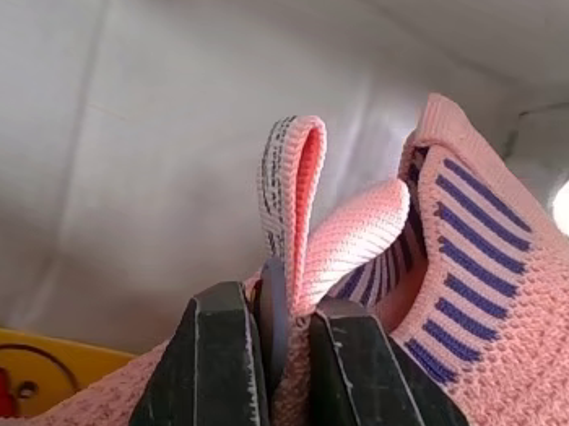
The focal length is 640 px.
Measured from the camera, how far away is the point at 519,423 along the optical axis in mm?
102

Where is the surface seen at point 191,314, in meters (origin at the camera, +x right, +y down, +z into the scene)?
(-0.012, 0.014, 0.084)

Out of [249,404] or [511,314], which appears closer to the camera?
[249,404]

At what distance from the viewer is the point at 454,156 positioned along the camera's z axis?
0.132 m

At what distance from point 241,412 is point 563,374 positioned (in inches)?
2.72

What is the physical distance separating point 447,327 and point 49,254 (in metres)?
0.121

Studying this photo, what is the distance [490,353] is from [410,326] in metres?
0.015

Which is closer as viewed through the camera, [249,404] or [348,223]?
[249,404]

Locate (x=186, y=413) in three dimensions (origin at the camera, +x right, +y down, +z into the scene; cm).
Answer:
(-1.0, 2.1, 6.5)

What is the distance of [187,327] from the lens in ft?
0.265

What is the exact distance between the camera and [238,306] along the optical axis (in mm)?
86

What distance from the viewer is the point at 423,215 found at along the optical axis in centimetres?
12.1

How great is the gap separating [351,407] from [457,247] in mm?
59

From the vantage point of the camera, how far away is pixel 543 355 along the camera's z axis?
113 millimetres

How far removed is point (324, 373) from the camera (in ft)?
0.255

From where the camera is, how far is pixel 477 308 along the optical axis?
0.115 meters

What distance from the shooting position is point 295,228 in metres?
0.096

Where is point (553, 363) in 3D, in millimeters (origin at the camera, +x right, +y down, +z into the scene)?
(46, 26, 112)

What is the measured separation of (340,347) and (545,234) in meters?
0.071

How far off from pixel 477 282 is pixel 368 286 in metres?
0.020
